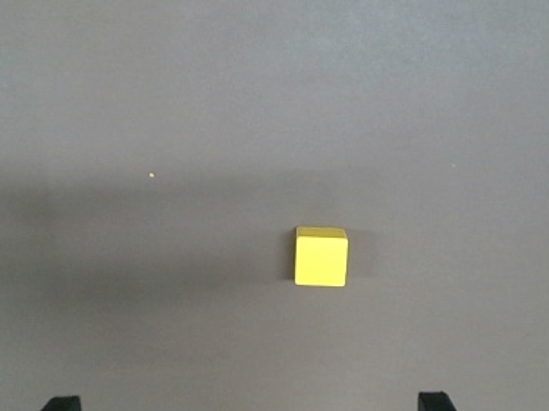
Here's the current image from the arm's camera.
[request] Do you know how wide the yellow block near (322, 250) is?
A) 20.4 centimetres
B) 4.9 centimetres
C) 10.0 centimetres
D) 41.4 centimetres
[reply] B
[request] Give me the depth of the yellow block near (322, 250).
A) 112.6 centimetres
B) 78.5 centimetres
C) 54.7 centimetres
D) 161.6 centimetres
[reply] C
